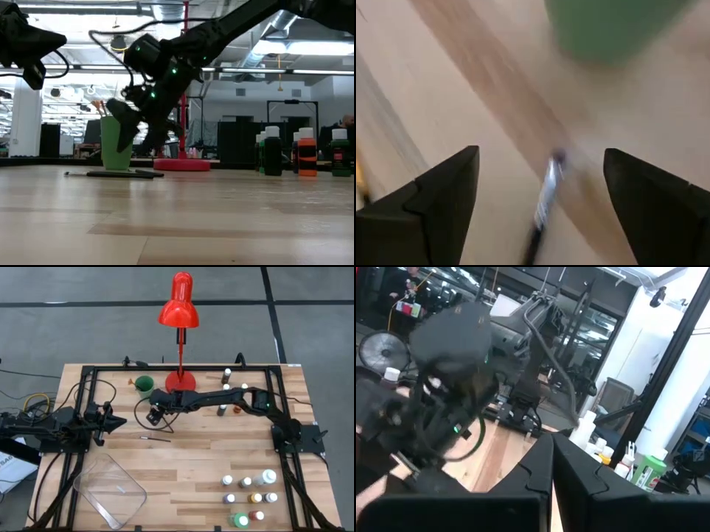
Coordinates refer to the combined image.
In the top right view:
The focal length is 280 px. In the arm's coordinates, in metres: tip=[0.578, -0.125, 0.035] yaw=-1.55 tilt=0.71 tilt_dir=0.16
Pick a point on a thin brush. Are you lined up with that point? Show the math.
Thin brush: at (544, 200)
Going straight down, the gripper lands at: (546, 172)
Gap right in the image ~ -0.001 m
Gap up in the image ~ -0.014 m
Image right, in the arm's axes = (cos(yaw), sin(yaw)) = (cos(-1.55), sin(-1.55)) = (0.021, -1.000)
Image up, in the arm's axes = (-sin(yaw), cos(yaw)) = (1.000, 0.021)
Move = gap right * image right + gap up * image up = -0.001 * (0.021, -1.000) + (-0.014) * (1.000, 0.021) = (-0.014, 0.001) m
New position = tip + move = (0.578, -0.125) + (-0.014, 0.001) = (0.564, -0.124) m
Length of the move = sqrt((-0.014)**2 + 0.001**2) = 0.014 m
Lined up (within 0.02 m)? 0.014 < 0.02, so yes
